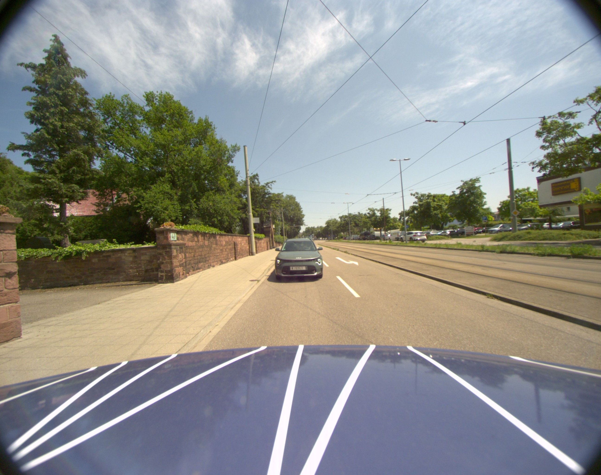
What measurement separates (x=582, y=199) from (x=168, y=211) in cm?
3701

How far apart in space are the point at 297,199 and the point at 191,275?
6826cm

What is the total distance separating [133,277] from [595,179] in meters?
37.6

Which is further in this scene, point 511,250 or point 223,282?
point 511,250

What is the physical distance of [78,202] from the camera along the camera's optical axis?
10378mm

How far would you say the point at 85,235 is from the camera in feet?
89.4

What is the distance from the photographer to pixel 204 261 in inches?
430

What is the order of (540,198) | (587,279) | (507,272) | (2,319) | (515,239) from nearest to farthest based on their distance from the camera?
1. (2,319)
2. (587,279)
3. (507,272)
4. (515,239)
5. (540,198)

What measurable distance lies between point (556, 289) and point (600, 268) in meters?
4.20

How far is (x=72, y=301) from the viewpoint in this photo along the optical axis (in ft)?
21.4

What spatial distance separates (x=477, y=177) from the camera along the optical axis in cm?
3522

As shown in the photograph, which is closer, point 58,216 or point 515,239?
point 58,216

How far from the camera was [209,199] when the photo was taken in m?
24.7

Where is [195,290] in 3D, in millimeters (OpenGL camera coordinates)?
(-3648, -1741, -7256)

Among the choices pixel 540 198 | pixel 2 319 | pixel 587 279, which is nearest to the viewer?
pixel 2 319

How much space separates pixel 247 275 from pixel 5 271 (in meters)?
6.85

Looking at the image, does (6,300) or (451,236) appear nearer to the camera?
(6,300)

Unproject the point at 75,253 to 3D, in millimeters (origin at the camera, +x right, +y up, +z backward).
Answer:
(-8650, -532, -8084)

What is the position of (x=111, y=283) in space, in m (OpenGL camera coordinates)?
(-7.46, -1.71, -8.29)

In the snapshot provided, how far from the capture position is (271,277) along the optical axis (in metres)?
9.35

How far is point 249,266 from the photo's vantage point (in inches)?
496

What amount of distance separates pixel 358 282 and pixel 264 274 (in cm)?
436

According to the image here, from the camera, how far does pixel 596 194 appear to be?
2041 cm
